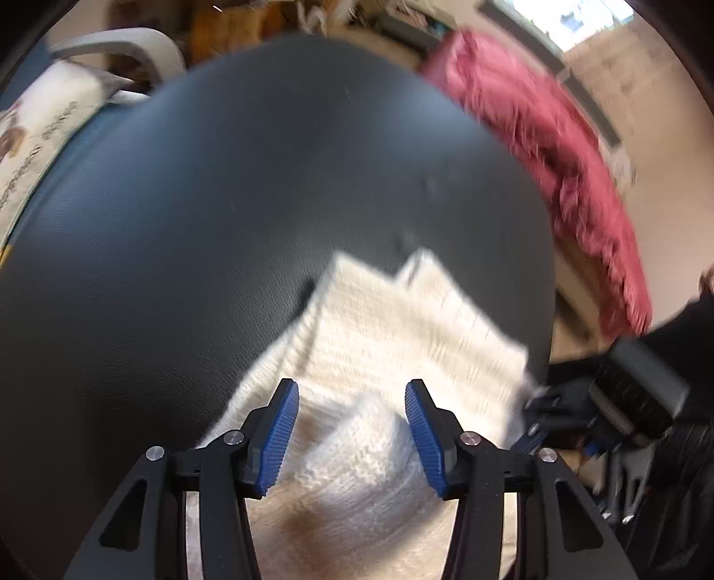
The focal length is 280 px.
I'd like the distance from the camera to the spot at (404, 120). I need it in millimetres. A rough figure will do. Spell it out. Answer: two hundred ninety-two millimetres
Need to know if the spot at (522, 258) is further from the camera than the spot at (580, 254). True or false? Answer: false
Estimate the camera's range to the spot at (447, 463). I need it in millimetres. A rough figure will do. Spell it out. Answer: seventy-seven millimetres
Estimate the real-world distance between the spot at (522, 258) and the spot at (547, 245). I need it in millimetres. A rough figure will do. Spell it out. Answer: ninety-seven millimetres
Please tell me whether the spot at (547, 245) or the spot at (450, 325) is farther from the camera. Answer: the spot at (547, 245)
Can you tell how far the spot at (168, 393) is from the camera? I need it in millimetres. A rough figure will do. Spell it out. Answer: one hundred fifty-one millimetres
